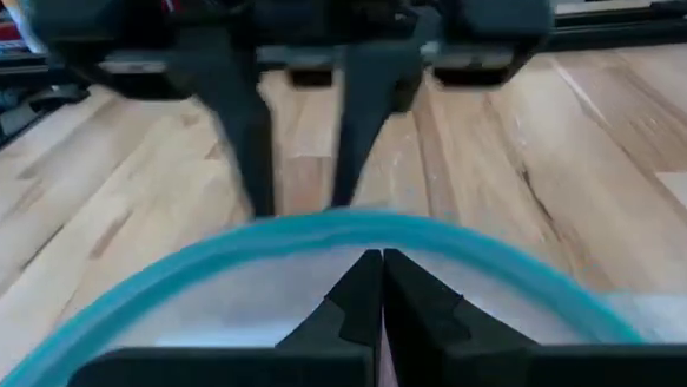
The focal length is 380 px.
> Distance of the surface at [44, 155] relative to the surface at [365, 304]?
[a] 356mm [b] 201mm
[a]
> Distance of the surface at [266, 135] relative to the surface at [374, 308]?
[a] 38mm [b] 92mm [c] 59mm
[b]
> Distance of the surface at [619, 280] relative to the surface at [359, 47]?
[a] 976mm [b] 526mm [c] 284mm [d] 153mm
[d]
